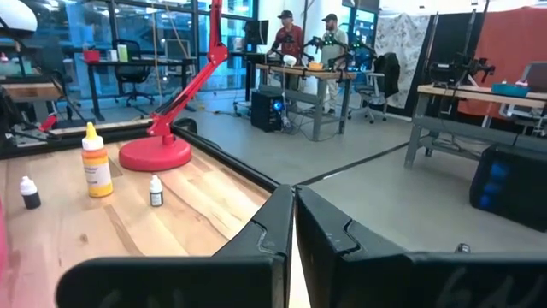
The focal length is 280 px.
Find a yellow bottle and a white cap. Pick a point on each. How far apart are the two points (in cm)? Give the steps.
Yellow bottle: pixel (94, 153), depth ≈ 42.7 cm
White cap: pixel (27, 186), depth ≈ 39.9 cm
Difference across the image ≈ 9.3 cm
Depth difference = 42.7 - 39.9 = 2.8 cm
Distance = sqrt(difference across the image^2 + depth difference^2) = sqrt(9.3^2 + 2.8^2) = 9.7 cm
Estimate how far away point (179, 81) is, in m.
3.87
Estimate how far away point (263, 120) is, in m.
3.43
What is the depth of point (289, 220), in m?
0.08
